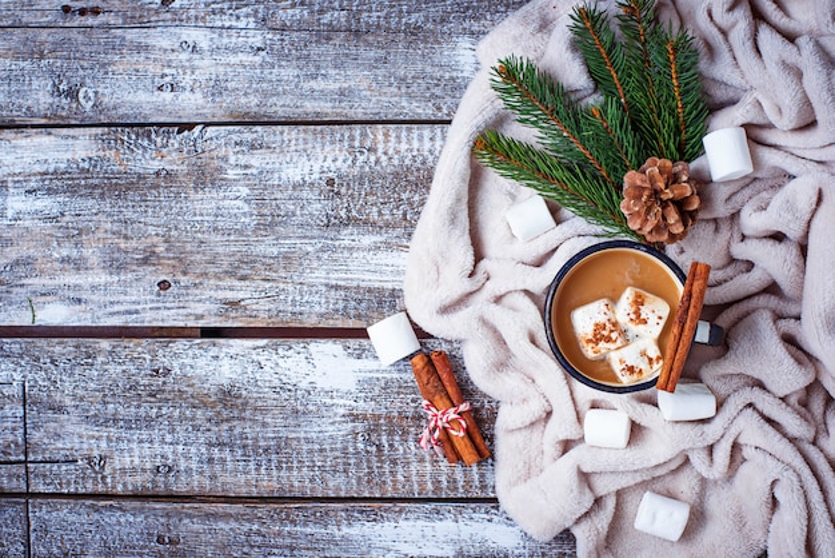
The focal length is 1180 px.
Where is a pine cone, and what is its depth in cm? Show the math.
Pixel: (660, 200)
Edges: (654, 158), (667, 243)
Size in pixels = sqrt((667 - 654)**2 + (243 - 158)**2) = 86 px
Physical size ~ 4.9 cm
Depth = focal length * physical size / size in pixels = 1180 * 4.9 / 86 = 67.2 cm
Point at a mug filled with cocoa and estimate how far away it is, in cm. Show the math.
Pixel: (616, 315)
Edges: (587, 385), (646, 246)
Size in pixels = sqrt((646 - 587)**2 + (385 - 246)**2) = 151 px
Physical size ~ 8.8 cm
Depth = focal length * physical size / size in pixels = 1180 * 8.8 / 151 = 68.8 cm
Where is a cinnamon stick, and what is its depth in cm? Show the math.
Pixel: (684, 326)
Edges: (664, 390), (702, 262)
Size in pixels = sqrt((702 - 664)**2 + (390 - 262)**2) = 134 px
Physical size ~ 7.5 cm
Depth = focal length * physical size / size in pixels = 1180 * 7.5 / 134 = 66.0 cm
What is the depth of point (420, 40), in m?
0.77
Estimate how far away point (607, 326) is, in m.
0.68
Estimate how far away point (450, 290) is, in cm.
73.7
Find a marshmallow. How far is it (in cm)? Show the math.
Pixel: (596, 329)
Edges: (588, 303), (604, 354)
Size in pixels = sqrt((604 - 588)**2 + (354 - 303)**2) = 53 px
Physical size ~ 3.1 cm
Depth = focal length * physical size / size in pixels = 1180 * 3.1 / 53 = 69.0 cm
